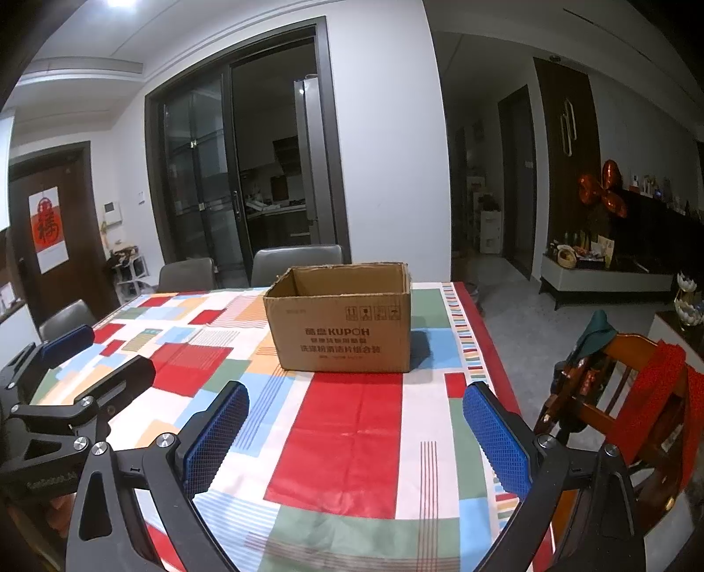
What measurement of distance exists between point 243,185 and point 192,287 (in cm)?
334.5

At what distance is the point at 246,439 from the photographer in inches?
13.52

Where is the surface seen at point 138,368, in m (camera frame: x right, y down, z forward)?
(-0.112, 0.034, 0.104)

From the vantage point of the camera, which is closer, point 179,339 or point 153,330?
point 179,339

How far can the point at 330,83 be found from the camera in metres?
1.164

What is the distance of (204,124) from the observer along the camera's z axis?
142.7cm

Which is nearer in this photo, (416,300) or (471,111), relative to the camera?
(416,300)

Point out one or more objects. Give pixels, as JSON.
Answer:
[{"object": "wooden chair", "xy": [616, 396]}]

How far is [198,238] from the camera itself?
184.9 cm

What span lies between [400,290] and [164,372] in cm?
56.2

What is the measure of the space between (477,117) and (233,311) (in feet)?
13.462

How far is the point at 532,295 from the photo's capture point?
2181 millimetres

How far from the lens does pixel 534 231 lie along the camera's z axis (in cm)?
230.3

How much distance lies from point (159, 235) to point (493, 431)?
242.5 cm

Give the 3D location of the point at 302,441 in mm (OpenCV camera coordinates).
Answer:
(-75, 195, 342)

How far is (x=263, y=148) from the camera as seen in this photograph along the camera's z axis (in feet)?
10.893

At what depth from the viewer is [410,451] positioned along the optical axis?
0.311m

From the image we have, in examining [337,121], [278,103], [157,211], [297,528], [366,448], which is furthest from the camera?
[278,103]
